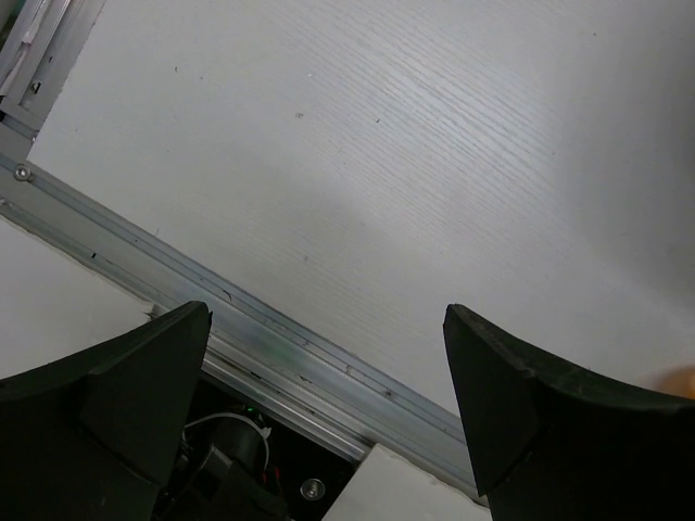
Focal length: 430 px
Q1. How much distance separates the camera from pixel (x=105, y=22)? A rough figure will do.
A1. 295 mm.

Q2. Find the real distance, not the image one, between pixel (x=318, y=87) and pixel (x=328, y=444). A rough figure will do.
A2. 279 mm.

Q3. Between pixel (x=519, y=214) and pixel (x=616, y=300), how far is it? A rough figure will do.
A3. 105 mm.

Q4. Which is nearer to us in this shot, pixel (x=318, y=87) or pixel (x=328, y=444)?
A4. Pixel (x=318, y=87).

Q5. Please tell me the depth of pixel (x=616, y=300) as seen from the camera. A rough figure will do.
A5. 332 mm.

Q6. So how far away from us is pixel (x=333, y=187) in this picture? A rough figure will do.
A6. 316 mm.

Q7. Say the depth of pixel (x=205, y=210). A rough figure will do.
A7. 318 mm.

Q8. Depth reading at pixel (x=519, y=214)? A rough figure will do.
A8. 320 mm.

